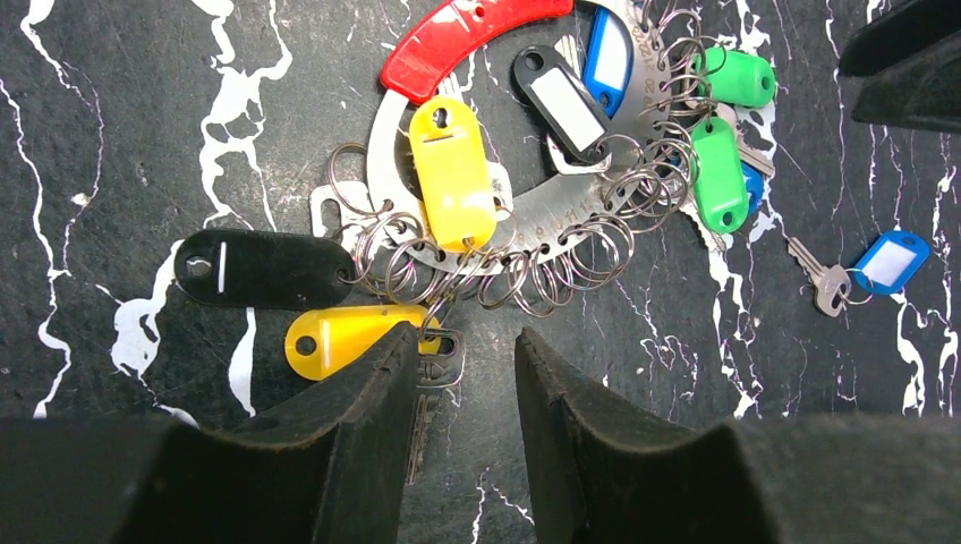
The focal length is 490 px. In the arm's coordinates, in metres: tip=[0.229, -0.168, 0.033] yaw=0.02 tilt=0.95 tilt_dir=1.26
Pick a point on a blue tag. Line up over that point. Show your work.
Blue tag: pixel (885, 269)
Going straight down, the gripper lands at: (442, 329)
Gap right in the image ~ 0.240 m
Gap up in the image ~ 0.022 m
Image right, in the arm's axes = (cos(yaw), sin(yaw)) = (cos(0.02), sin(0.02)) = (1.000, 0.020)
Image up, in the arm's axes = (-sin(yaw), cos(yaw)) = (-0.020, 1.000)
Move = gap right * image right + gap up * image up = 0.240 * (1.000, 0.020) + 0.022 * (-0.020, 1.000) = (0.240, 0.027) m
Goal = tip + move = (0.229, -0.168) + (0.240, 0.027) = (0.469, -0.141) m
Distance to move = sqrt(0.240**2 + 0.027**2) = 0.242 m
Lined up before the move (within 0.02 m)? 0.242 >= 0.02, so no
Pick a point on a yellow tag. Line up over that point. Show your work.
Yellow tag: pixel (445, 127)
Going straight down, the gripper lands at: (442, 329)
Gap right in the image ~ -0.004 m
Gap up in the image ~ 0.064 m
Image right, in the arm's axes = (cos(yaw), sin(yaw)) = (cos(0.02), sin(0.02)) = (1.000, 0.020)
Image up, in the arm's axes = (-sin(yaw), cos(yaw)) = (-0.020, 1.000)
Move = gap right * image right + gap up * image up = -0.004 * (1.000, 0.020) + 0.064 * (-0.020, 1.000) = (-0.005, 0.064) m
Goal = tip + move = (0.229, -0.168) + (-0.005, 0.064) = (0.224, -0.104) m
Distance to move = sqrt((-0.005)**2 + 0.064**2) = 0.064 m
Lined up before the move (within 0.02 m)? 0.064 >= 0.02, so no
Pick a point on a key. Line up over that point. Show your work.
Key: pixel (828, 278)
Going straight down, the gripper lands at: (442, 329)
Gap right in the image ~ 0.207 m
Gap up in the image ~ 0.018 m
Image right, in the arm's axes = (cos(yaw), sin(yaw)) = (cos(0.02), sin(0.02)) = (1.000, 0.020)
Image up, in the arm's axes = (-sin(yaw), cos(yaw)) = (-0.020, 1.000)
Move = gap right * image right + gap up * image up = 0.207 * (1.000, 0.020) + 0.018 * (-0.020, 1.000) = (0.207, 0.022) m
Goal = tip + move = (0.229, -0.168) + (0.207, 0.022) = (0.436, -0.146) m
Distance to move = sqrt(0.207**2 + 0.022**2) = 0.208 m
Lined up before the move (within 0.02 m)? 0.208 >= 0.02, so no
